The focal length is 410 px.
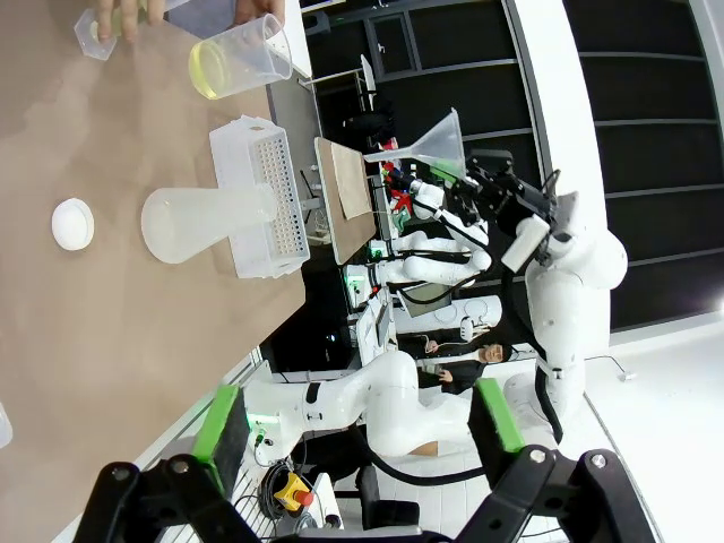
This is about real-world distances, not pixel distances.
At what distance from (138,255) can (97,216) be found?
0.263 feet

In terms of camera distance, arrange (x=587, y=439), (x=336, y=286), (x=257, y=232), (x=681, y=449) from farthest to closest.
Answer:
(x=587, y=439) > (x=681, y=449) > (x=336, y=286) > (x=257, y=232)

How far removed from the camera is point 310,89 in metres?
4.371

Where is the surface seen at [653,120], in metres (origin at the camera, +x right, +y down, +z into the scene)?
(3.509, -1.910, 3.754)

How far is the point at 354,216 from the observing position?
2248 mm

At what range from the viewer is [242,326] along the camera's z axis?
0.694 meters

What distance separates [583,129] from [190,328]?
4756mm

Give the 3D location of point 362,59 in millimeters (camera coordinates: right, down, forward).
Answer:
(17, -2272, 3810)

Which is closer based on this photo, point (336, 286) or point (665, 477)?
point (336, 286)

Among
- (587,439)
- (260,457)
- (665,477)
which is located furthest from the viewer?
(587,439)

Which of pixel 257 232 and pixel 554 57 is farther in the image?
pixel 554 57

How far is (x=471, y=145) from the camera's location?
4482mm

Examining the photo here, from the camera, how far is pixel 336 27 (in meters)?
4.304

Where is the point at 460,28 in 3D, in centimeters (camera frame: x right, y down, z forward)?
(117.6, -294.8, 409.0)

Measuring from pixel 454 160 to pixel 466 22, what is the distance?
467.8 centimetres

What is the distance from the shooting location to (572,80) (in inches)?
151.22

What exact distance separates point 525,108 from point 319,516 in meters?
4.632

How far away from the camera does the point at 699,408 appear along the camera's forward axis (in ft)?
9.100

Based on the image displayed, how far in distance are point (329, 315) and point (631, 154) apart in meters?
4.229

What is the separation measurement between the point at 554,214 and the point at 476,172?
0.416ft

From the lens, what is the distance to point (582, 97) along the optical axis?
3877 millimetres

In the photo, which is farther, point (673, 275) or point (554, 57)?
point (673, 275)

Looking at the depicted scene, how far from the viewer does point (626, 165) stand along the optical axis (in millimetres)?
3997
